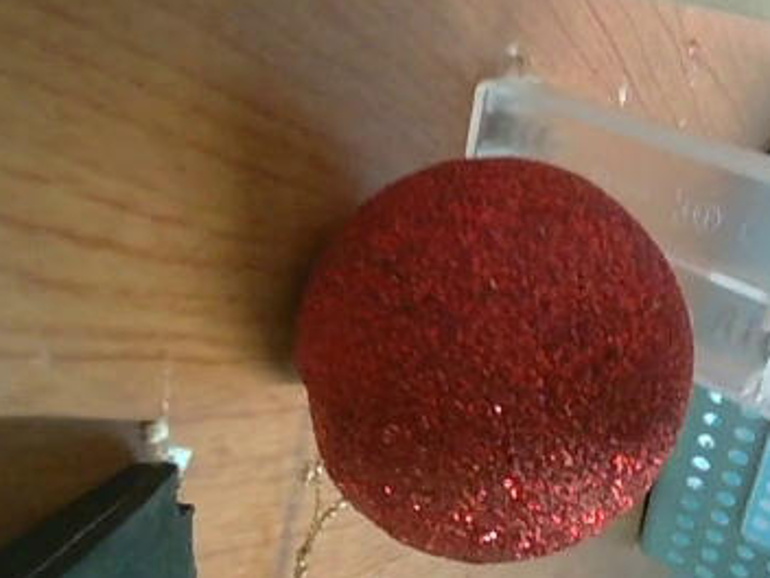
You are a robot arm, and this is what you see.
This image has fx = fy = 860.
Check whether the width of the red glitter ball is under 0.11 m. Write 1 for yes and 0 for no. 1
